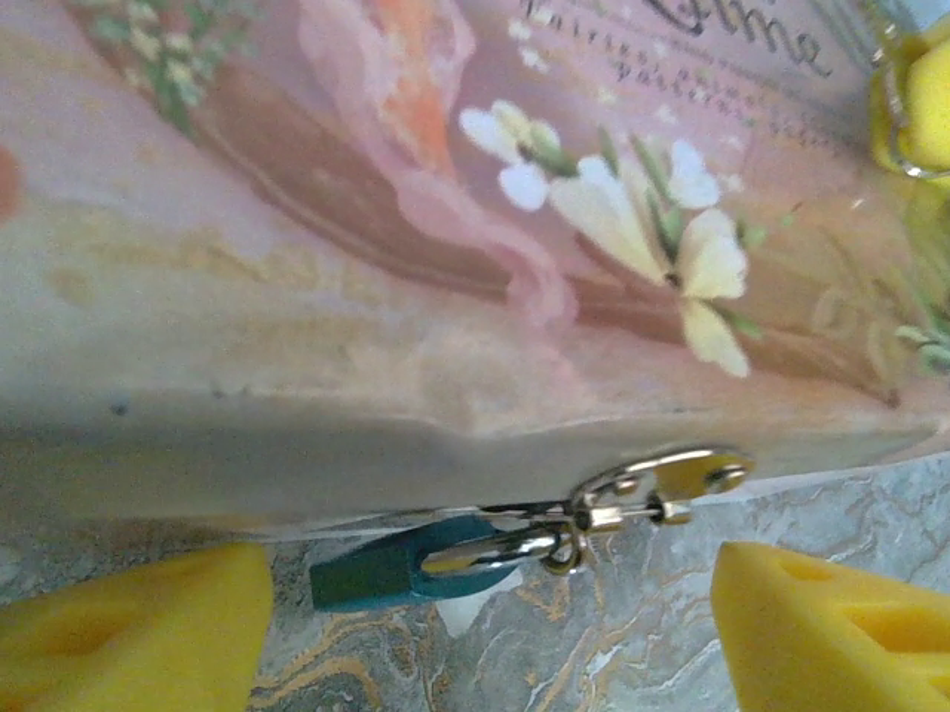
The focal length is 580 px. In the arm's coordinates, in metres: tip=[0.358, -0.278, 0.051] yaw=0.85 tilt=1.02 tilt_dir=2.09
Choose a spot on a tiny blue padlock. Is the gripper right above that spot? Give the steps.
Tiny blue padlock: pixel (389, 567)
Going straight down, the gripper lands at: (490, 575)
Error right in the picture ≈ -0.018 m
Error up in the picture ≈ 0.000 m
Picture right, in the arm's axes = (cos(yaw), sin(yaw)) = (cos(0.85), sin(0.85)) = (0.660, 0.751)
Picture up, in the arm's axes = (-sin(yaw), cos(yaw)) = (-0.751, 0.660)
Move = error right * picture right + error up * picture up = -0.018 * (0.660, 0.751) + 0.000 * (-0.751, 0.660) = (-0.012, -0.014) m
Goal = tip + move = (0.358, -0.278) + (-0.012, -0.014) = (0.346, -0.292) m
Length of the move = sqrt((-0.012)^2 + (-0.014)^2) = 0.018 m
Lined up (within 0.02 m)? 0.018 < 0.02, so yes
